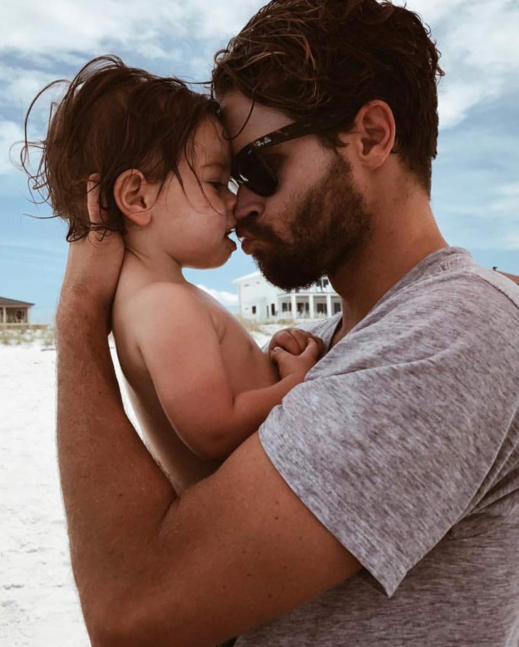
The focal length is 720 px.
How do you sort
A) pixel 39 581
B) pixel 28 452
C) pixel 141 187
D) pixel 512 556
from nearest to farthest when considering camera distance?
pixel 512 556
pixel 141 187
pixel 39 581
pixel 28 452

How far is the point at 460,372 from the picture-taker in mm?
1392

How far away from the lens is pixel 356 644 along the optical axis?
1.50 m

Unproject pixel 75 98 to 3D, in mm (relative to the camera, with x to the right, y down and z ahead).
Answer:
(-579, -708, 2258)

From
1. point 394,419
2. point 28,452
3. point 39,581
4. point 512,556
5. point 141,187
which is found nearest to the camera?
point 394,419

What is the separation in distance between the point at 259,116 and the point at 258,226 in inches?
13.3

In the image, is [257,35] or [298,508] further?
[257,35]

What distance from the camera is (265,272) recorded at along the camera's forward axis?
95.6 inches

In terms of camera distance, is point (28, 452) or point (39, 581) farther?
point (28, 452)

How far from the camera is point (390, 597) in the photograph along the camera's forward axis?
1501 millimetres

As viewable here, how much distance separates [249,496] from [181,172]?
111 centimetres

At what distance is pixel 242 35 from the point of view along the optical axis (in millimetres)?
2308

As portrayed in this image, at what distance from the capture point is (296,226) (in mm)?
2212

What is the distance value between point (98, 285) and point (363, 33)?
116cm

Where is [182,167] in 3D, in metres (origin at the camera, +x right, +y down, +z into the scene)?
(-0.23, -0.47, 2.17)

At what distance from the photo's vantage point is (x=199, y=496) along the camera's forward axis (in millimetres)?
1481

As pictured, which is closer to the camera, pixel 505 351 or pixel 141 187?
pixel 505 351

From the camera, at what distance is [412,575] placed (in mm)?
1504

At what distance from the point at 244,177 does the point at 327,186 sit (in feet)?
0.87

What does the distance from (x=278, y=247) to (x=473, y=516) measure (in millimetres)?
1063

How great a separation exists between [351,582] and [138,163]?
4.31 feet

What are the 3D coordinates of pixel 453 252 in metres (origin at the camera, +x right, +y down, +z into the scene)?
(0.53, -0.20, 1.99)

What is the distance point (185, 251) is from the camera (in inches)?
87.1
